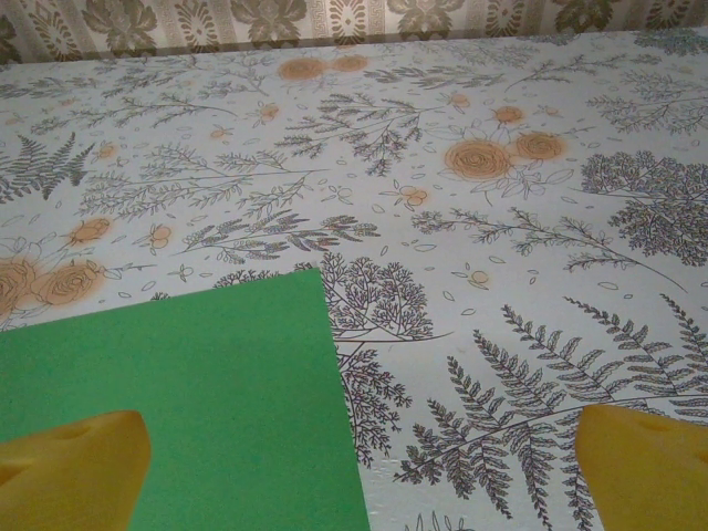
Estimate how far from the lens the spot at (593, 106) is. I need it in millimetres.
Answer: about 298 millimetres
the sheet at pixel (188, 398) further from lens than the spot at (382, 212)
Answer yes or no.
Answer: no
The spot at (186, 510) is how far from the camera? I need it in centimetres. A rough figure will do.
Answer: about 15 centimetres
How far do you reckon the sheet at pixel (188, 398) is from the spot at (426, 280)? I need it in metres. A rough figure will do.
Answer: about 0.12 metres
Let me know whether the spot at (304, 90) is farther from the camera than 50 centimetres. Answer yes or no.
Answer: no
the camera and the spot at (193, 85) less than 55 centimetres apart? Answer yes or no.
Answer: yes
